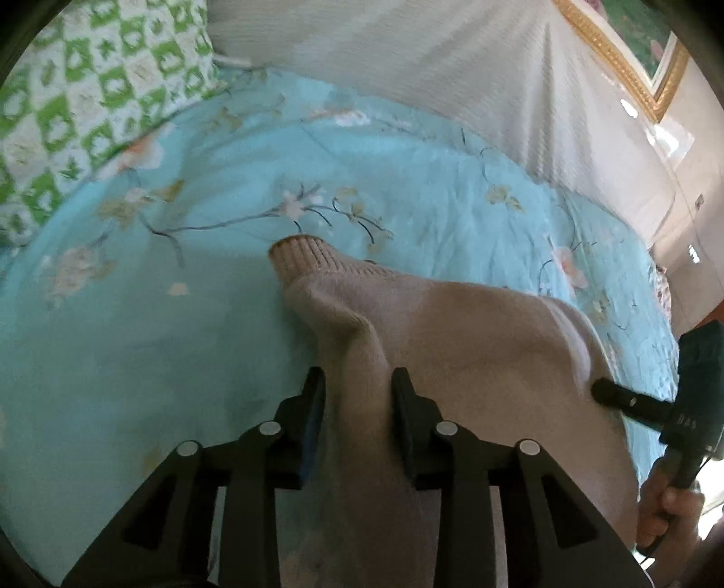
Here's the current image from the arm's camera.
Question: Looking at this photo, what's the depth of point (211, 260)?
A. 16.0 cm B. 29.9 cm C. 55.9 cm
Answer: A.

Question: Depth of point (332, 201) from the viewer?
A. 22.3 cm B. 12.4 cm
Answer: A.

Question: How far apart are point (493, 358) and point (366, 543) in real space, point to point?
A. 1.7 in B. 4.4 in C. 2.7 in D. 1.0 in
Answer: B.

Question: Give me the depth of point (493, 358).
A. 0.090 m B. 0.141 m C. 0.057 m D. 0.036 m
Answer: B.

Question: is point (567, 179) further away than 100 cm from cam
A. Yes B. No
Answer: B.

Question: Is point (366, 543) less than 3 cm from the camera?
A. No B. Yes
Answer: A.

